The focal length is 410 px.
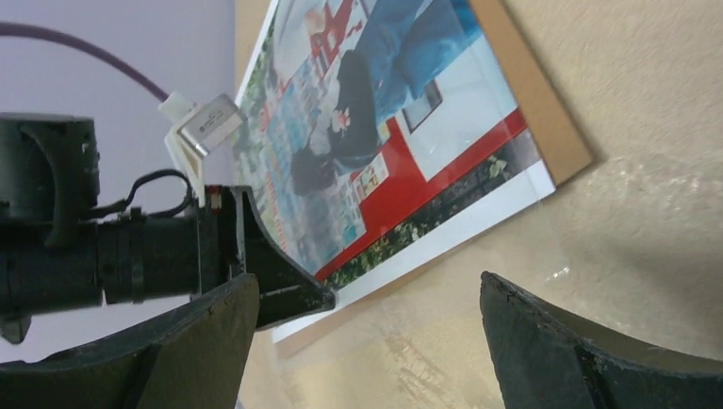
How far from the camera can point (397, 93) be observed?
248mm

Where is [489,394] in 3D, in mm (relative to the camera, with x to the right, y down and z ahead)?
(67, 99, 209)

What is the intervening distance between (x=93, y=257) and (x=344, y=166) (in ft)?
0.56

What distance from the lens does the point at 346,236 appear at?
314 mm

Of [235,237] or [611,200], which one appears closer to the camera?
[611,200]

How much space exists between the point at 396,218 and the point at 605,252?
128mm

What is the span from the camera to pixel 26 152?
21.9cm

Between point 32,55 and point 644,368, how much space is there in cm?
58.4

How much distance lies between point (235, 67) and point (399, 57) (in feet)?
1.22

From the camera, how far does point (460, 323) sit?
22.3cm

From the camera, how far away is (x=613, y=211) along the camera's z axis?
15.0 cm

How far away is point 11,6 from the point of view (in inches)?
16.97

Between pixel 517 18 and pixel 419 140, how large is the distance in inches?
3.18

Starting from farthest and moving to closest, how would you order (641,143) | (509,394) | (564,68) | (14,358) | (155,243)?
(14,358) > (155,243) > (564,68) > (641,143) > (509,394)

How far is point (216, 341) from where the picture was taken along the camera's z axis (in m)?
0.11

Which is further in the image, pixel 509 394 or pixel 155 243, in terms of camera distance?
pixel 155 243

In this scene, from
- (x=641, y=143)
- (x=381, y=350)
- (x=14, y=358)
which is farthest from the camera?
(x=14, y=358)

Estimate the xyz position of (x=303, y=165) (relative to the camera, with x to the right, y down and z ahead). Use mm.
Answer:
(-52, -35, 372)

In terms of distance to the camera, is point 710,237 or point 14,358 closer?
point 710,237

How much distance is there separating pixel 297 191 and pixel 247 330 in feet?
0.85

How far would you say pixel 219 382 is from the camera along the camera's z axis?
111 mm

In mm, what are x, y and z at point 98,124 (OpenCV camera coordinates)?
(-312, -95, 491)

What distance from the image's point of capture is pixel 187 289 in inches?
11.01
